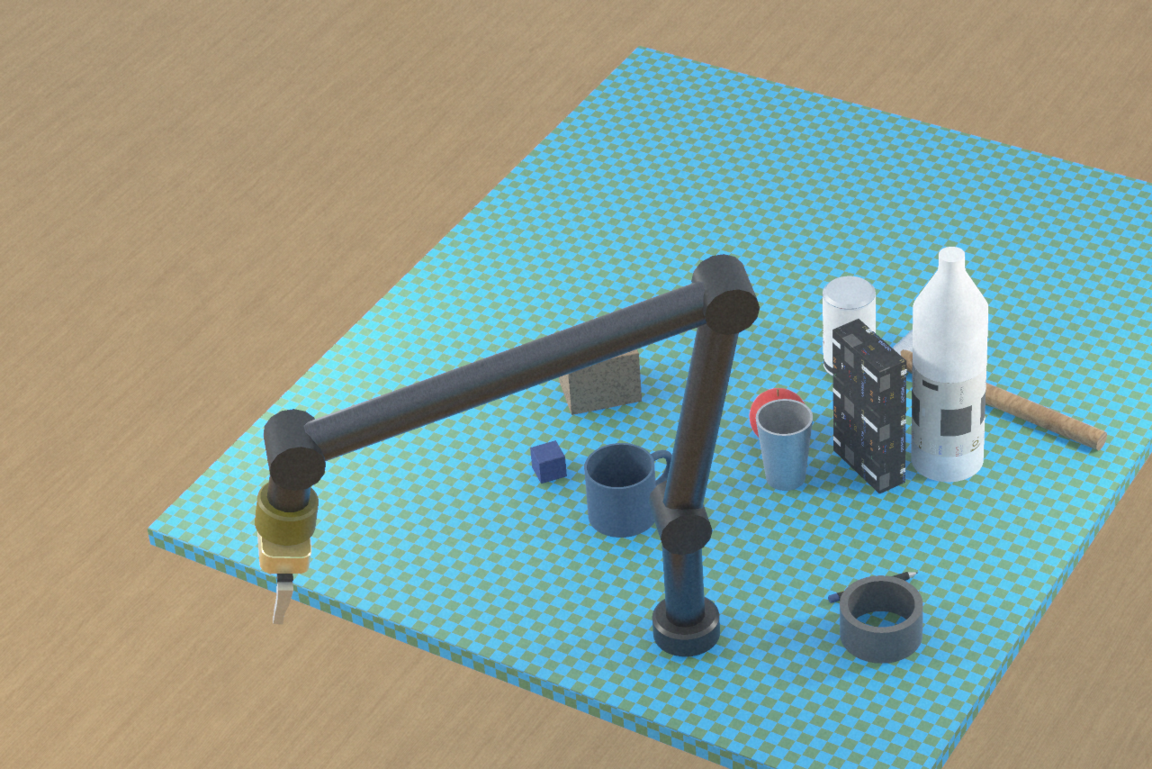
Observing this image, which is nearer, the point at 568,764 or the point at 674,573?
the point at 674,573

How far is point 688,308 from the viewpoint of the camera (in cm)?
300.9

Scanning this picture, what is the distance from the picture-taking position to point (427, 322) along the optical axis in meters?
3.816

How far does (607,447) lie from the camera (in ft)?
11.410

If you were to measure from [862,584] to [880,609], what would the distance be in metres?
0.049

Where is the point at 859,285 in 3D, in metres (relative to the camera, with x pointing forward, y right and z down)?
(3.618, 0.355, -0.123)

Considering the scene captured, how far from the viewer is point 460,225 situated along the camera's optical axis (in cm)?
398.2

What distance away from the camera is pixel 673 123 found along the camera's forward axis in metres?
4.142

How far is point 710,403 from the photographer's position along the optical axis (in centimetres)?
309.0

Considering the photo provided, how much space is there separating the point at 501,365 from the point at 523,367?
2.3cm

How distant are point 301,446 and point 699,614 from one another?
55.6 centimetres

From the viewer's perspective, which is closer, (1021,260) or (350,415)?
(350,415)

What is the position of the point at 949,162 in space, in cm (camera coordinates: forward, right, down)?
(402.4, 51.9, -30.9)

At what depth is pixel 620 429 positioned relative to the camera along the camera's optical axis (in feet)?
11.879

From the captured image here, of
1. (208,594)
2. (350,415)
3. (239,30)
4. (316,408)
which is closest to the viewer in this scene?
(350,415)

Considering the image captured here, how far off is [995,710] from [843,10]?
2.052 metres

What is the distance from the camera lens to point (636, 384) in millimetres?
3641

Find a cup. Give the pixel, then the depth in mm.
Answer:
[785,442], 3452 mm

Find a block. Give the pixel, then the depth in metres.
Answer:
(548, 462), 3.533 metres
